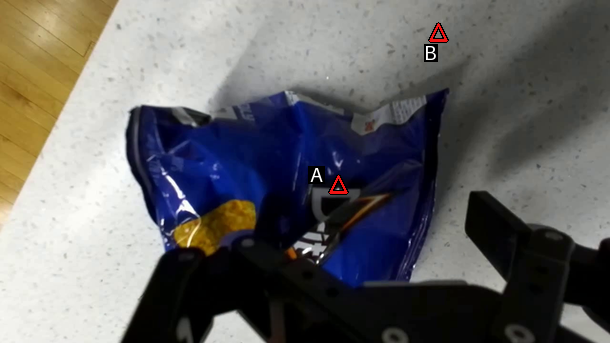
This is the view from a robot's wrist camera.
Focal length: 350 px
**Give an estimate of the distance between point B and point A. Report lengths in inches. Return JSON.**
{"value_in": 3.3}

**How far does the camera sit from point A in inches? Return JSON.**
{"value_in": 5.7}

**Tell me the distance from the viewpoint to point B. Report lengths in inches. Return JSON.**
{"value_in": 6.3}

